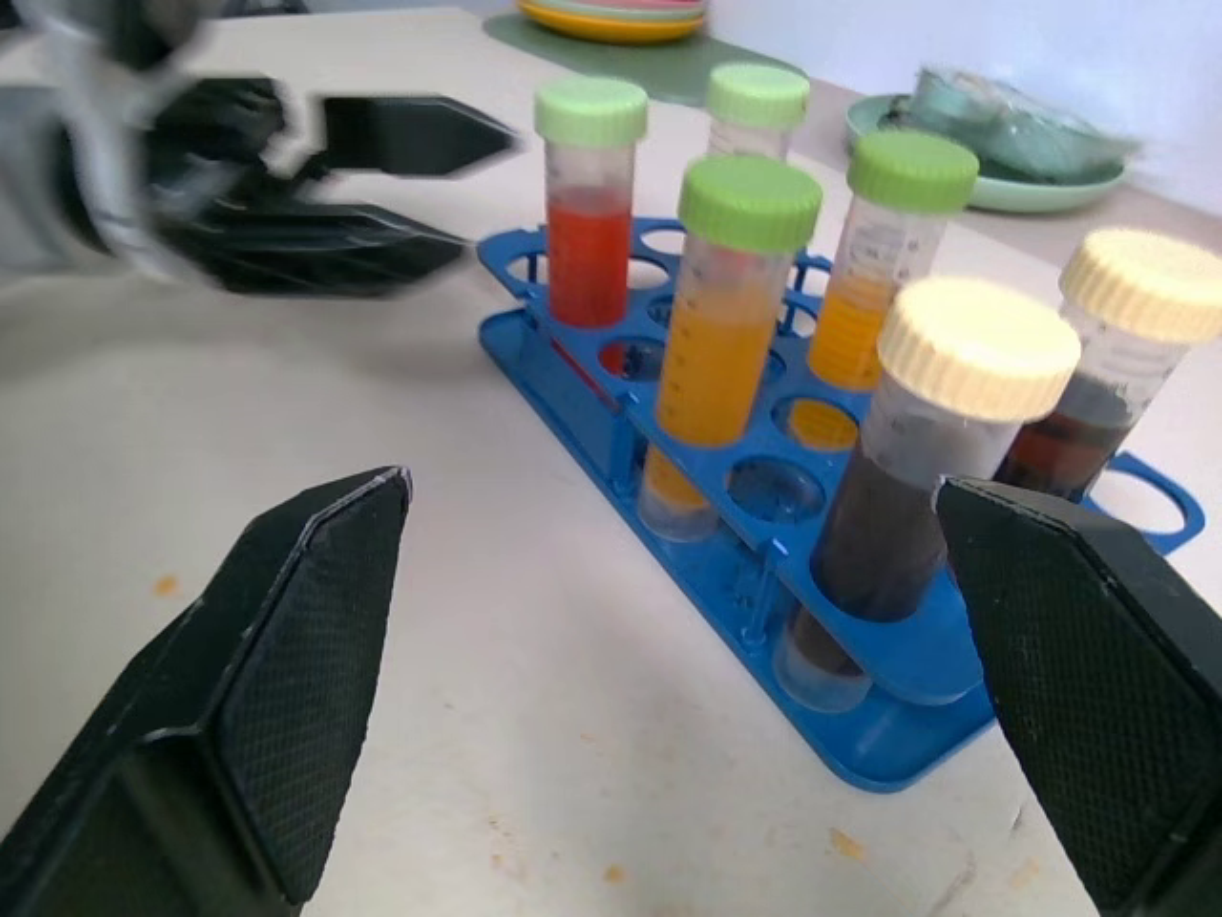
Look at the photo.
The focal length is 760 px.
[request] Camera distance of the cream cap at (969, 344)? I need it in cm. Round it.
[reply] Approximately 13 centimeters.
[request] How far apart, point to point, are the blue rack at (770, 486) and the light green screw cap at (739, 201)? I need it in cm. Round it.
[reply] approx 8 centimeters
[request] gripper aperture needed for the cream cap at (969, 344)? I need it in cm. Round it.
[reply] 3 centimeters or so.
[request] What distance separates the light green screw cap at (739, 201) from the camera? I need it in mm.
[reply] Depth: 171 millimeters.
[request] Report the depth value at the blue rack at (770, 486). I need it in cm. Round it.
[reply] 22 centimeters.
